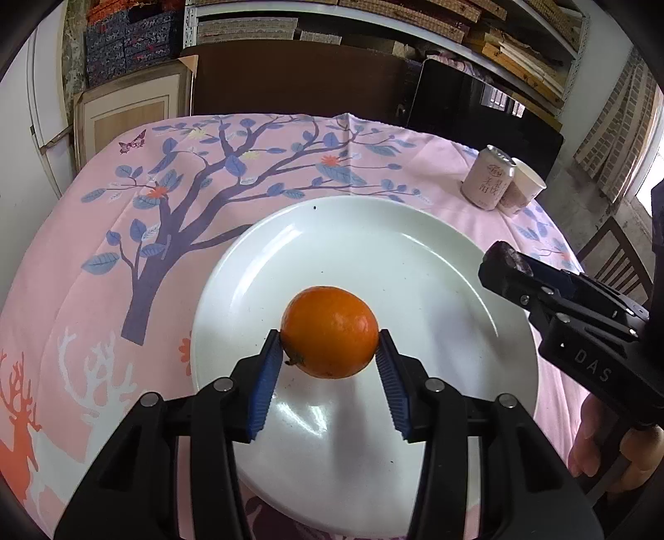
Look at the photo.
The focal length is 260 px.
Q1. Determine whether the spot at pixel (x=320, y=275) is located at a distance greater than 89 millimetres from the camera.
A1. Yes.

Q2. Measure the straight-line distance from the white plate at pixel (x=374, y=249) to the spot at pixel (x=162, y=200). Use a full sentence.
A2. Going straight from the white plate at pixel (x=374, y=249) to the spot at pixel (x=162, y=200) covers 230 millimetres.

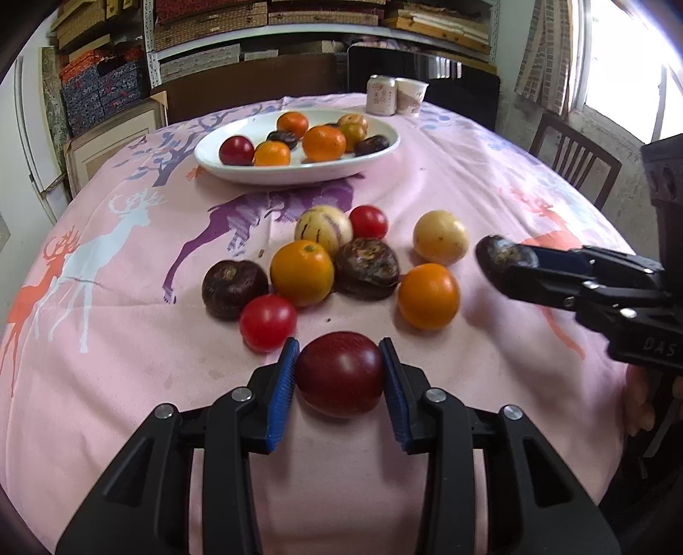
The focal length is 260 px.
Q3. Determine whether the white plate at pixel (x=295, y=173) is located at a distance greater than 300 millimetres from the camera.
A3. No.

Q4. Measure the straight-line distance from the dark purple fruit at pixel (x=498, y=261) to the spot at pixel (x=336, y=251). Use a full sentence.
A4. Going straight from the dark purple fruit at pixel (x=498, y=261) to the spot at pixel (x=336, y=251) covers 99 millimetres.

